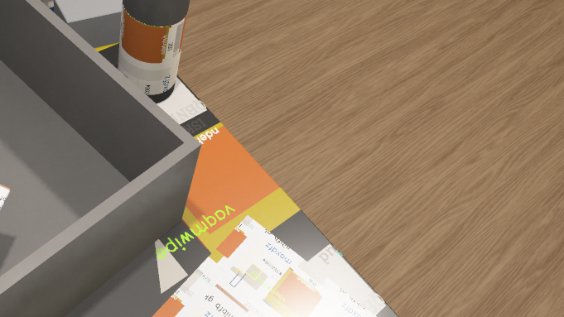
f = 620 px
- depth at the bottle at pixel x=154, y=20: 531 millimetres
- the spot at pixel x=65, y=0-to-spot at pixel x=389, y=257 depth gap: 859 millimetres
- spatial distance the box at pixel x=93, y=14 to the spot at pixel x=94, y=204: 195 millimetres
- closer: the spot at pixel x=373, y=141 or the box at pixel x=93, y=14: the box at pixel x=93, y=14
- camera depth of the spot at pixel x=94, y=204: 545 millimetres
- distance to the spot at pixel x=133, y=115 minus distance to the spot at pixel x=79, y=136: -89 millimetres
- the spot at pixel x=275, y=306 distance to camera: 538 millimetres
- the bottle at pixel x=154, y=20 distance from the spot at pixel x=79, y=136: 135 millimetres
